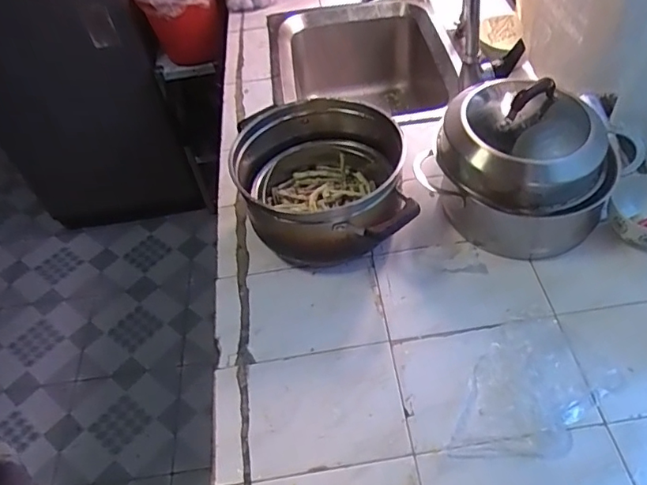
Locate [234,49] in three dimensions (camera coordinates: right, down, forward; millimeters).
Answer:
(-195, -425, 1189)

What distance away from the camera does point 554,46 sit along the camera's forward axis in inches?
35.21

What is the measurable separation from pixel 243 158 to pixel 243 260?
14.9 cm

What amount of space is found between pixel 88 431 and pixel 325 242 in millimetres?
996

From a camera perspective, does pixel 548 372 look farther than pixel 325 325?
No

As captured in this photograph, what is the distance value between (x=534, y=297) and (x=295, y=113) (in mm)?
433

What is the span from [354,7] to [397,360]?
92.4cm

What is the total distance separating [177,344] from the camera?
59.08 inches

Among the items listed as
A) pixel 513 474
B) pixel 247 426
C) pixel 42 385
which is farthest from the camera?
pixel 42 385

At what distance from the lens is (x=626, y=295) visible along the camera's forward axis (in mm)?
686

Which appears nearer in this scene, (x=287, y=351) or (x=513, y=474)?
(x=513, y=474)

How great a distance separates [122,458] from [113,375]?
0.745ft

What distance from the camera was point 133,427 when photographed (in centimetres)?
134.8

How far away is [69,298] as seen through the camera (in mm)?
1643

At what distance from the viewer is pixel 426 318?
0.697 m

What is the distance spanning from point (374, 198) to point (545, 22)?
483 millimetres

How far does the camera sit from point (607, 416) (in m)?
0.588

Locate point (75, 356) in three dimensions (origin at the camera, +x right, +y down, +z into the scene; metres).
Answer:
(-0.676, 0.312, 1.499)

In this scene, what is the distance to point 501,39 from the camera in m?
1.082

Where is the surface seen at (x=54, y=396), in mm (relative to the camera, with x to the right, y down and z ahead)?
(-700, 402, 1436)

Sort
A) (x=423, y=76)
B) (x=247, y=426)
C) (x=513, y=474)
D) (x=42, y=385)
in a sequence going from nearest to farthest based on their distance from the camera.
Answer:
1. (x=513, y=474)
2. (x=247, y=426)
3. (x=423, y=76)
4. (x=42, y=385)

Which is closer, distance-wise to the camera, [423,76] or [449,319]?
[449,319]

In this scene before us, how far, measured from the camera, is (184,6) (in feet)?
4.146
